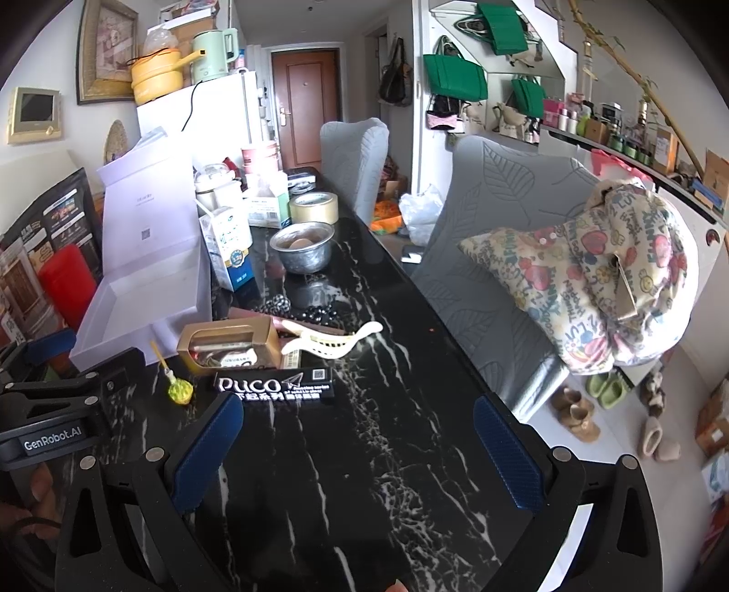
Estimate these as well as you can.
How wide is the metal bowl from the gripper's point of view?
Answer: 8.8 cm
What's the z-distance of the metal bowl from the camera?
Answer: 39.3 cm
